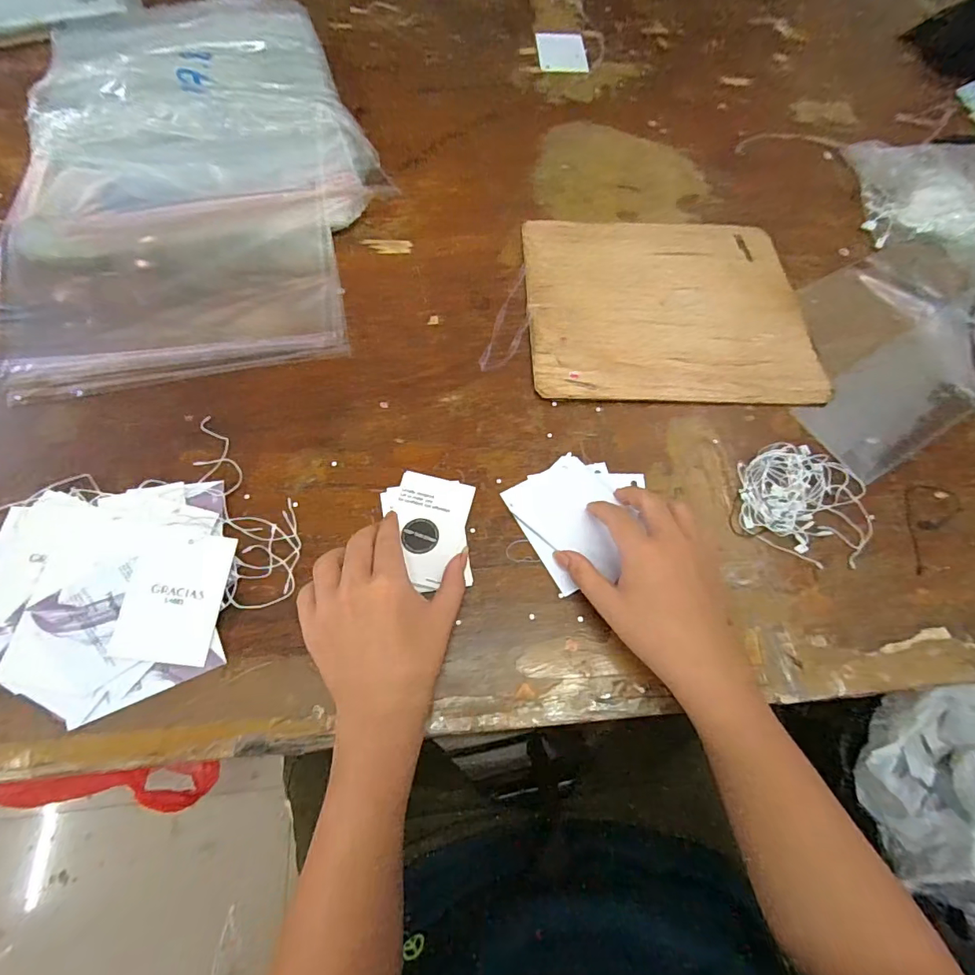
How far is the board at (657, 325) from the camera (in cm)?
51.7
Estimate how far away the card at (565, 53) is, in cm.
72.6
